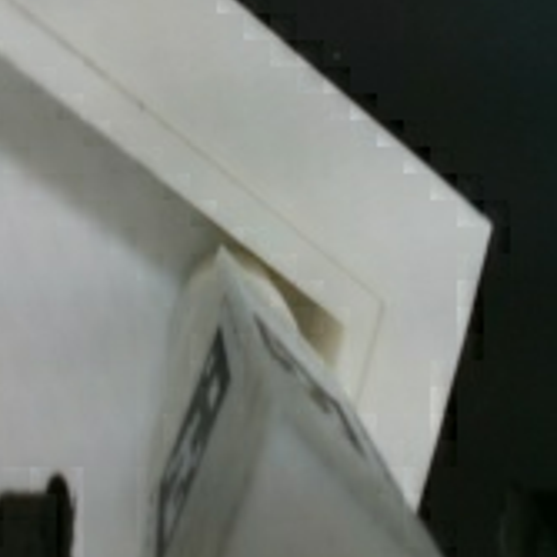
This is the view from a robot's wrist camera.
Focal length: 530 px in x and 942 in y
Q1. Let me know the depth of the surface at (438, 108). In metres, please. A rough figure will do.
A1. 0.15

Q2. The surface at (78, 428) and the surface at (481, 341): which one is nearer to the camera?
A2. surface at (78, 428)

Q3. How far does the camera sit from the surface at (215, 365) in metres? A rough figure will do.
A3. 0.08

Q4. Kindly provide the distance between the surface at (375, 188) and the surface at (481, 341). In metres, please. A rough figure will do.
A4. 0.06

